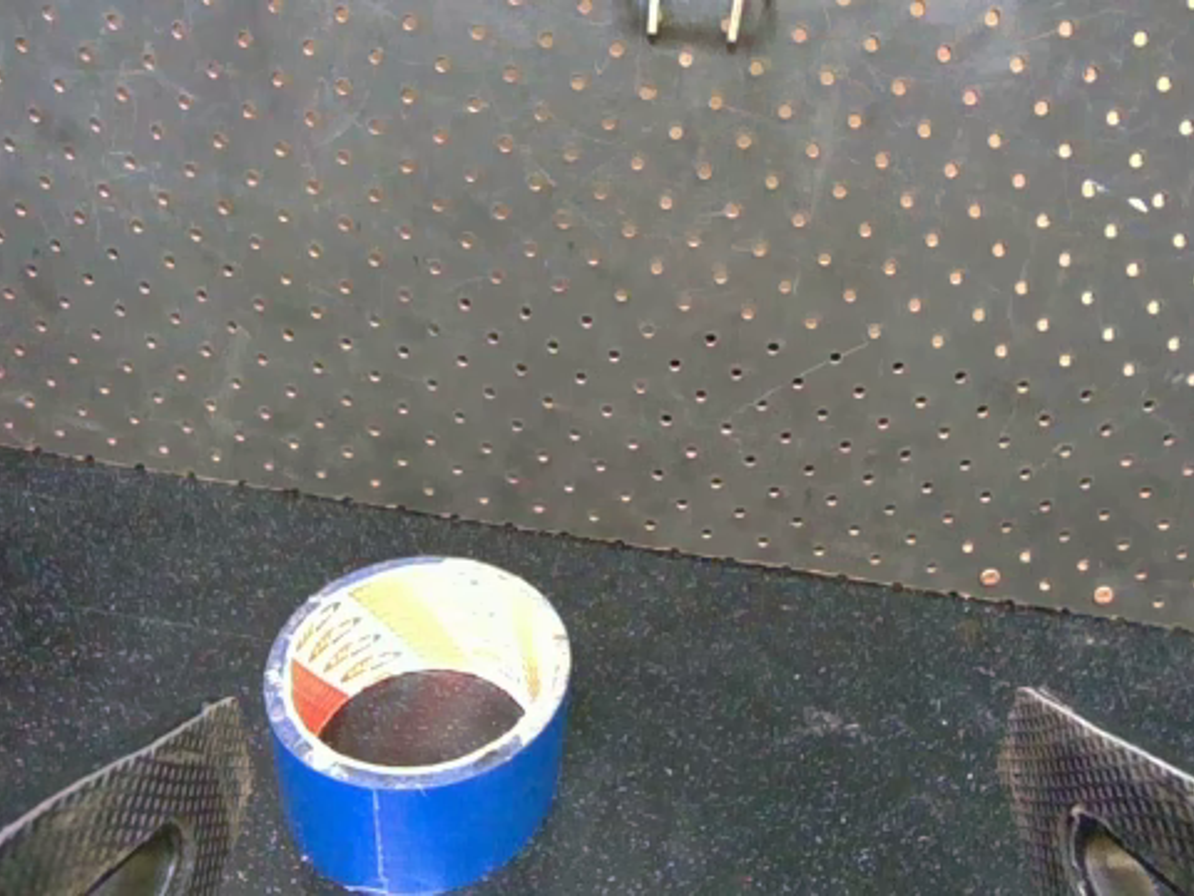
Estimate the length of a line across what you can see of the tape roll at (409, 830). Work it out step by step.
Real size ≈ 7.8 cm
Edges: (272, 725), (563, 725)
Size in the image = 563 − 272 = 291 px
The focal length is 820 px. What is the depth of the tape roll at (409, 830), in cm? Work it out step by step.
Depth = focal length × real size / size in the image = 820 × 7.8 / 291 = 22.0 cm
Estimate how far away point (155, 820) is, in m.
0.08
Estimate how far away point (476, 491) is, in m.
0.38
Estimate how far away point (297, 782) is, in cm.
21.6
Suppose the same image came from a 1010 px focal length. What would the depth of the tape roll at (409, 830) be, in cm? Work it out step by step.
Depth = focal length × real size / size in the image = 1010 × 7.8 / 291 = 27.1 cm
